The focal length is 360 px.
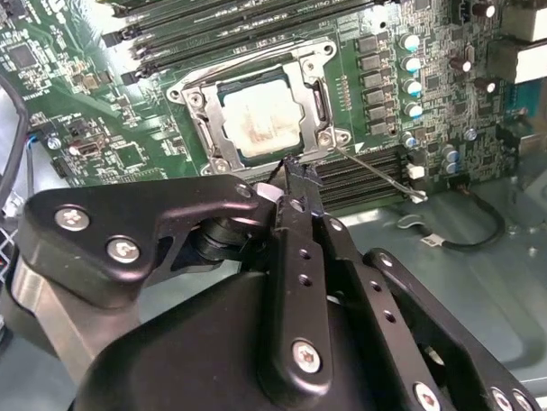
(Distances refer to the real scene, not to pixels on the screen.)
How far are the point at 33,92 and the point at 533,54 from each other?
27.7cm

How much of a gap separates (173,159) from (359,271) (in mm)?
173

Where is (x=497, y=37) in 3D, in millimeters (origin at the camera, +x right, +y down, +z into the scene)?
(128, -96, 201)

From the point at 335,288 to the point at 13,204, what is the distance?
0.269 meters

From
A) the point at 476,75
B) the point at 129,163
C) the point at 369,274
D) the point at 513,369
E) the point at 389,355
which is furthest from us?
the point at 129,163

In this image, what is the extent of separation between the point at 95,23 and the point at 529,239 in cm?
27.0

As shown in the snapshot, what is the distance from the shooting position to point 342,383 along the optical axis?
2.71 inches

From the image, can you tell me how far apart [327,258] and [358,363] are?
37mm

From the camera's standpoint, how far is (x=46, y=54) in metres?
0.198

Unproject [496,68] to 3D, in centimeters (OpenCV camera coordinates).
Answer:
(12.7, -7.8, 20.2)

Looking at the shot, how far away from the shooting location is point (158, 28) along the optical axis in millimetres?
190

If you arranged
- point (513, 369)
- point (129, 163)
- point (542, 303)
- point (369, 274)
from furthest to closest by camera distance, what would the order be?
point (129, 163), point (542, 303), point (513, 369), point (369, 274)

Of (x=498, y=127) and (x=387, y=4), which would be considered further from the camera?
(x=498, y=127)

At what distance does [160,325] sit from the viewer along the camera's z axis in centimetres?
6.3

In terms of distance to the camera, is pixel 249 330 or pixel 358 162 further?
pixel 358 162

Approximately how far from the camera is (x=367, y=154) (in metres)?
0.239

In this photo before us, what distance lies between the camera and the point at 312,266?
8.9 centimetres

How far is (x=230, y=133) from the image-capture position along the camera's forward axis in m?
0.221

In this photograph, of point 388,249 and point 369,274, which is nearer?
point 369,274

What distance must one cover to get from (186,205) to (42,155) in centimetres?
21.0

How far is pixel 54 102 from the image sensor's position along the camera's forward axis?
0.213m

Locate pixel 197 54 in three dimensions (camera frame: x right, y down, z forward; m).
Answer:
(-0.043, -0.085, 0.199)

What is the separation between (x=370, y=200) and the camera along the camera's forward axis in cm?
26.0
